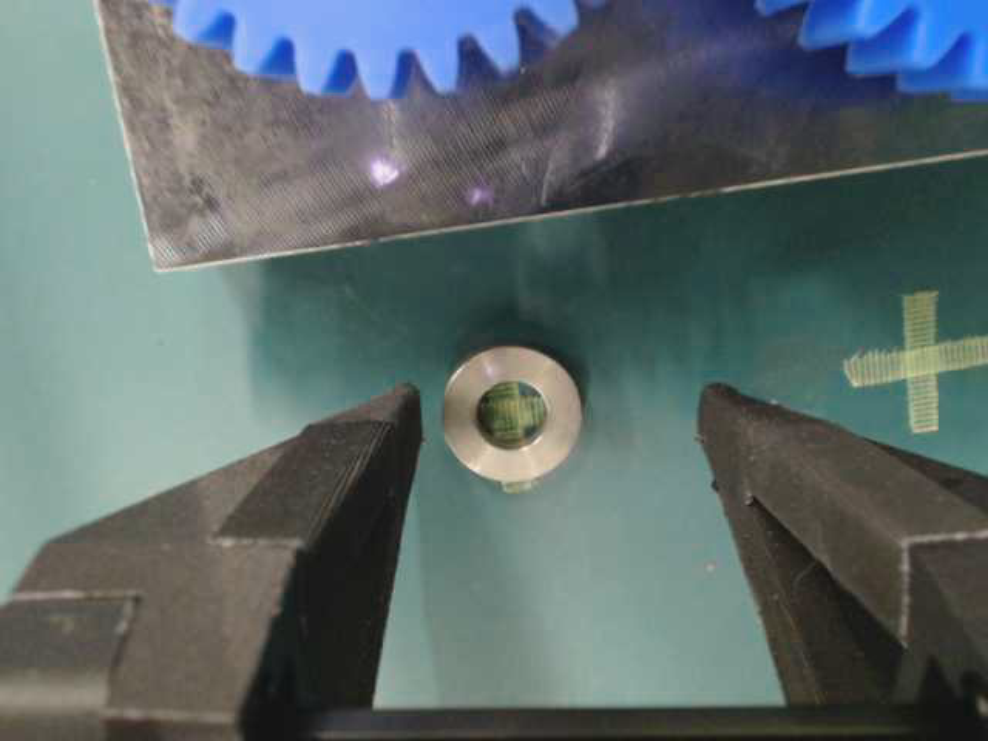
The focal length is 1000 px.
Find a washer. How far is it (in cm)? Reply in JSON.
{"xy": [519, 463], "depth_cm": 17.1}
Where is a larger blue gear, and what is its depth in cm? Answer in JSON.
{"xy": [928, 42], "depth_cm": 10.0}
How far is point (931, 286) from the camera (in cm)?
16.7
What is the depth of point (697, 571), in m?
0.182
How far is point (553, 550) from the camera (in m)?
0.181
